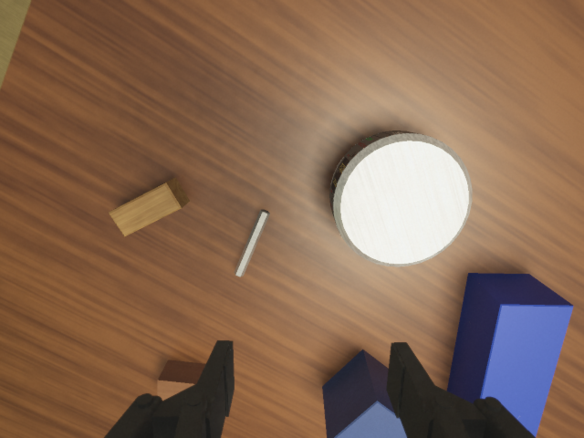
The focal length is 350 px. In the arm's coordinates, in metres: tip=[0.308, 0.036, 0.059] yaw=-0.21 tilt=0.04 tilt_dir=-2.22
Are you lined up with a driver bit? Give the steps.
Driver bit: pixel (252, 242)
Going straight down, the gripper lands at: (304, 249)
Error right in the image ≈ -0.037 m
Error up in the image ≈ 0.007 m
Image right, in the arm's axes = (cos(yaw), sin(yaw)) = (cos(-0.21), sin(-0.21)) = (0.978, -0.208)
Image up, in the arm's axes = (-sin(yaw), cos(yaw)) = (0.208, 0.978)
Move = error right × image right + error up × image up = -0.037 × (0.978, -0.208) + 0.007 × (0.208, 0.978) = (-0.035, 0.015) m
New position = tip + move = (0.308, 0.036) + (-0.035, 0.015) = (0.273, 0.051) m
Distance to move = √((-0.035)² + 0.015²) = 0.038 m
Lined up (within 0.02 m)? 0.038 ≥ 0.02, so no
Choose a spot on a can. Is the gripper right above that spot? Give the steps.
Can: pixel (400, 197)
Going straight down, the gripper lands at: (304, 249)
Error right in the image ≈ 0.056 m
Error up in the image ≈ 0.050 m
Image right, in the arm's axes = (cos(yaw), sin(yaw)) = (cos(-0.21), sin(-0.21)) = (0.978, -0.208)
Image up, in the arm's axes = (-sin(yaw), cos(yaw)) = (0.208, 0.978)
Move = error right × image right + error up × image up = 0.056 × (0.978, -0.208) + 0.050 × (0.208, 0.978) = (0.065, 0.037) m
New position = tip + move = (0.308, 0.036) + (0.065, 0.037) = (0.373, 0.073) m
Distance to move = √(0.065² + 0.037²) = 0.075 m
Lined up (within 0.02 m)? 0.075 ≥ 0.02, so no
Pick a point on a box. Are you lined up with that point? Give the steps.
Box: pixel (360, 401)
Going straight down, the gripper lands at: (304, 249)
Error right in the image ≈ 0.042 m
Error up in the image ≈ -0.095 m
Image right, in the arm's axes = (cos(yaw), sin(yaw)) = (cos(-0.21), sin(-0.21)) = (0.978, -0.208)
Image up, in the arm's axes = (-sin(yaw), cos(yaw)) = (0.208, 0.978)
Move = error right × image right + error up × image up = 0.042 × (0.978, -0.208) + (-0.095) × (0.208, 0.978) = (0.021, -0.102) m
New position = tip + move = (0.308, 0.036) + (0.021, -0.102) = (0.329, -0.066) m
Distance to move = √(0.021² + (-0.102)²) = 0.104 m
Lined up (within 0.02 m)? 0.104 ≥ 0.02, so no
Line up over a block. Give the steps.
Block: pixel (150, 207)
Going straight down, the gripper lands at: (304, 249)
Error right in the image ≈ -0.102 m
Error up in the image ≈ 0.037 m
Image right, in the arm's axes = (cos(yaw), sin(yaw)) = (cos(-0.21), sin(-0.21)) = (0.978, -0.208)
Image up, in the arm's axes = (-sin(yaw), cos(yaw)) = (0.208, 0.978)
Move = error right × image right + error up × image up = -0.102 × (0.978, -0.208) + 0.037 × (0.208, 0.978) = (-0.092, 0.057) m
New position = tip + move = (0.308, 0.036) + (-0.092, 0.057) = (0.216, 0.093) m
Distance to move = √((-0.092)² + 0.057²) = 0.108 m
Already lined up (within 0.02 m)? 0.108 ≥ 0.02, so no
